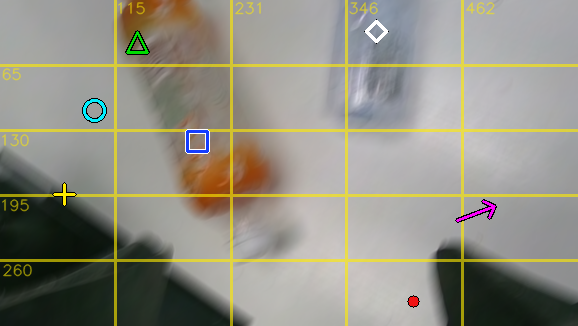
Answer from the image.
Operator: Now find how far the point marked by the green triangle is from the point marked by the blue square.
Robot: about 9.7 cm
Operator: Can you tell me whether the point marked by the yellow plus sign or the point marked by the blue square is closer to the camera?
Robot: the point marked by the blue square
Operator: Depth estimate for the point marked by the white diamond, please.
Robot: about 31.5 cm
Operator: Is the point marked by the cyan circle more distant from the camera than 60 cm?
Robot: no
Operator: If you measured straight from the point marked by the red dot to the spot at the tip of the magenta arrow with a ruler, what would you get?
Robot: about 8.8 cm
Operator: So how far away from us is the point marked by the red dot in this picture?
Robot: about 33.1 cm
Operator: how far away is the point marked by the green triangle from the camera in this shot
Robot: about 36.9 cm
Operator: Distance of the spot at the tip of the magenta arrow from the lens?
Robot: about 31.8 cm
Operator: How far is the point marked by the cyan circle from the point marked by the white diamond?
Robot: about 28.4 cm
